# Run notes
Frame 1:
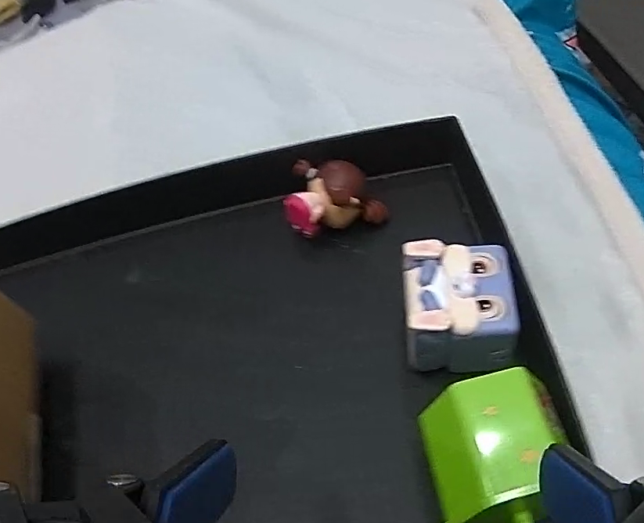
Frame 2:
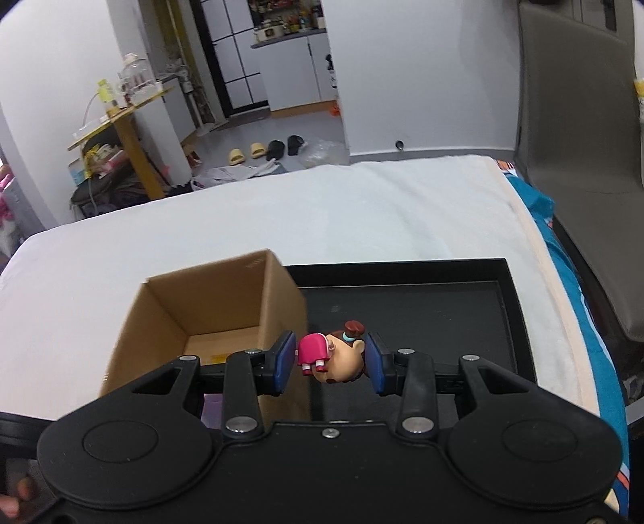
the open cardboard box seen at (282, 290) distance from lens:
25.8 cm
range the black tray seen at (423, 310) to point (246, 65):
315.5 cm
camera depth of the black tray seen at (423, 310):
30.0 cm
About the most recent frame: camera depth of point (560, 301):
25.6 cm
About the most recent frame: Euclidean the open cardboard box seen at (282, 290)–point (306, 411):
10.6 cm
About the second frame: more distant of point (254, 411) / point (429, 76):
point (429, 76)
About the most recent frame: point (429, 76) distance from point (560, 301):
127.7 cm
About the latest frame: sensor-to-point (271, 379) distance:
9.3 cm
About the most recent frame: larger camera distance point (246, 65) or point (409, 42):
point (246, 65)
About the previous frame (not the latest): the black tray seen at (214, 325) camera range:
27.9 cm
